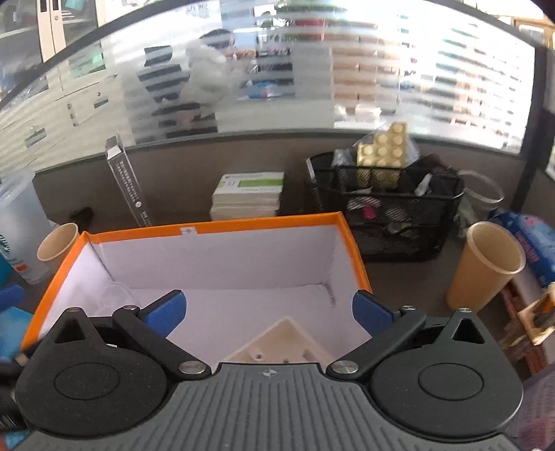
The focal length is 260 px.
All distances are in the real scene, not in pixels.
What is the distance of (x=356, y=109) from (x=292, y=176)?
13.3 centimetres

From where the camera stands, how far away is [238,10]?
0.755 ft

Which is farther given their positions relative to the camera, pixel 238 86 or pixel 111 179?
pixel 111 179

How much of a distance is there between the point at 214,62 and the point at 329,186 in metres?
0.219

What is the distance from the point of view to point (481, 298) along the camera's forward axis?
7.84 inches

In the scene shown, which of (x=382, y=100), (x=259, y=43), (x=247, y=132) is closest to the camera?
(x=259, y=43)

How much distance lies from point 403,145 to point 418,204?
9.5 cm

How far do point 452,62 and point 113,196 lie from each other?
601mm

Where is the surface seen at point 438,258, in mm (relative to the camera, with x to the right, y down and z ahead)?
(237, 39, 301)

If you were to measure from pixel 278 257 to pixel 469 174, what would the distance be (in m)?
0.327

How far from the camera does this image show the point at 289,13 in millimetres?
228

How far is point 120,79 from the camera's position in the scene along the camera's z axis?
0.968ft

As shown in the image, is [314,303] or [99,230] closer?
[314,303]

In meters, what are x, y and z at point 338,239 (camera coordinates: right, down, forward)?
(0.065, 0.008, 0.232)

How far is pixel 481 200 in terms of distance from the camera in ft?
0.854

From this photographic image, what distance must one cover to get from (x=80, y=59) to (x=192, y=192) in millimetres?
314

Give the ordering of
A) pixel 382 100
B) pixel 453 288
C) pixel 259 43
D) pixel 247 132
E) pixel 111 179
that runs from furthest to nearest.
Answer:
pixel 111 179 > pixel 247 132 > pixel 382 100 > pixel 259 43 > pixel 453 288

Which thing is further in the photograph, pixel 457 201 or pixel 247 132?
pixel 247 132

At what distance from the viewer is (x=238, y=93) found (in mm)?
307

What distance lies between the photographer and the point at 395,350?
0.208ft

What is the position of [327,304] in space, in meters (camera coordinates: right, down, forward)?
(0.065, 0.080, 0.269)

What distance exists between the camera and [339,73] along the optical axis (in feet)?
0.892

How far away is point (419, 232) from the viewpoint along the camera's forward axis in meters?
0.282
